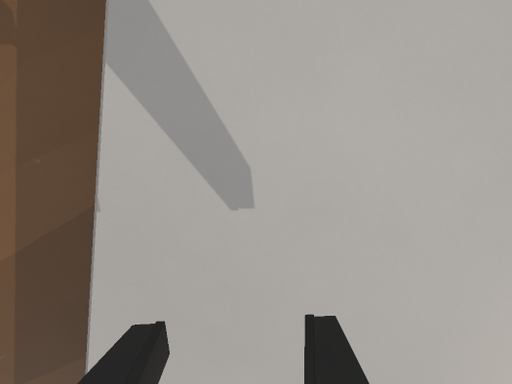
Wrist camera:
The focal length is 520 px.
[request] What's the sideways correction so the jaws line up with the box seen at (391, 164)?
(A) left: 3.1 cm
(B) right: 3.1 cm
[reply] (B)
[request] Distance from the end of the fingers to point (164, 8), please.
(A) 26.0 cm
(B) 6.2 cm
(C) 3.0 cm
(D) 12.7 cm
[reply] (B)
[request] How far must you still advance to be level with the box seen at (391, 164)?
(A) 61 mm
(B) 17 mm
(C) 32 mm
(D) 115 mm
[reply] (B)
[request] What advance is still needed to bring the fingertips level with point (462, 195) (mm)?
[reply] 16 mm
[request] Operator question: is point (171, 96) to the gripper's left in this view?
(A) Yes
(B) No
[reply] (A)
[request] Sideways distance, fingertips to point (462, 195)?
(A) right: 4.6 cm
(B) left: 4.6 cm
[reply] (A)
